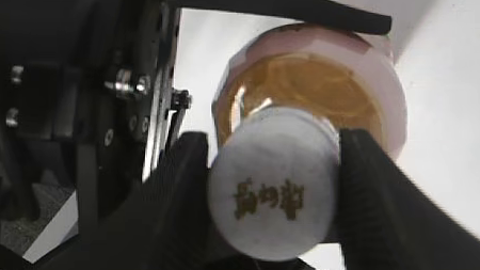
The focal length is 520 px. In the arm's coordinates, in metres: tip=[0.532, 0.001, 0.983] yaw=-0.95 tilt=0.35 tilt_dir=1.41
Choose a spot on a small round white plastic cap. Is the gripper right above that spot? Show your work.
Small round white plastic cap: pixel (272, 196)
Going straight down, the gripper lands at: (275, 171)
Offset right in the picture ≈ 0.002 m
Offset up in the picture ≈ -0.001 m
Picture right, in the arm's axes = (cos(yaw), sin(yaw)) = (cos(-0.95), sin(-0.95)) = (0.582, -0.813)
Picture up, in the arm's axes = (-sin(yaw), cos(yaw)) = (0.813, 0.582)
Move = offset right × picture right + offset up × picture up = 0.002 × (0.582, -0.813) + (-0.001) × (0.813, 0.582) = (0.000, -0.002) m
Target = tip + move = (0.532, 0.001) + (0.000, -0.002) = (0.532, -0.001) m
Length of the move = √(0.000² + (-0.002)²) = 0.002 m
Lined up (within 0.02 m)? 0.002 < 0.02, so yes
